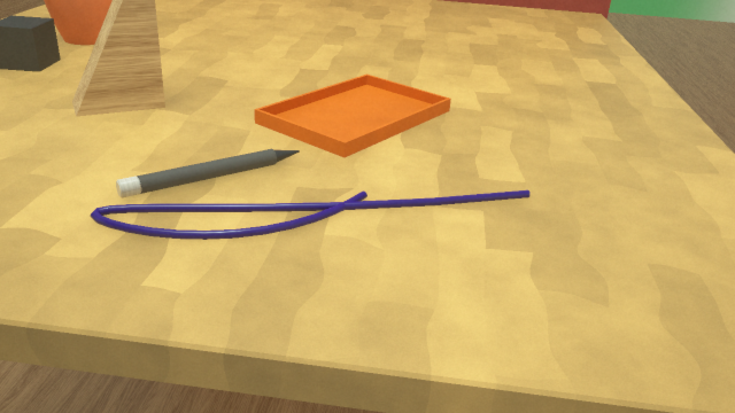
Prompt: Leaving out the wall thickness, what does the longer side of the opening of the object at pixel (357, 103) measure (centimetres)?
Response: 16

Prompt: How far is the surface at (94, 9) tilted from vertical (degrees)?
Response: 11

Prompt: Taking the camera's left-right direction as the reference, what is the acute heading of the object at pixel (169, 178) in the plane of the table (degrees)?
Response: 35

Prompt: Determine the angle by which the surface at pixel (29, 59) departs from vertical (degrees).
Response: 0

